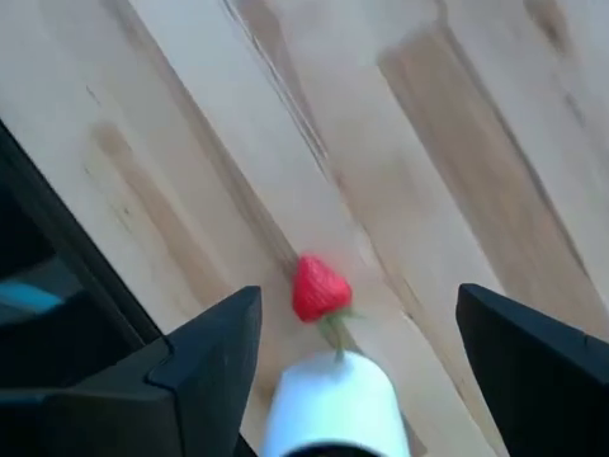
What's the depth of the spot at pixel (x=254, y=109) in this frame, in m? Format: JSON
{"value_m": 0.215}
camera to the spot at pixel (x=18, y=53) distance pls
Answer in m. Format: JSON
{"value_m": 0.220}
From where this photo was taken, how far away is the spot at pixel (x=226, y=78), in m? Format: JSON
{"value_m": 0.213}
Where along the depth axis is the spot at pixel (x=605, y=131), counting from the camera, in m? Format: JSON
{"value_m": 0.201}
camera to the spot at pixel (x=570, y=164) distance pls
Answer in m. Format: JSON
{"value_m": 0.206}
Estimate the distance between the camera and the spot at pixel (x=187, y=41). Answer in m. Format: JSON
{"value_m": 0.211}
Estimate the true distance between the spot at pixel (x=254, y=109) and the spot at pixel (x=418, y=152). Answer in m. Format: JSON
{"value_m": 0.088}
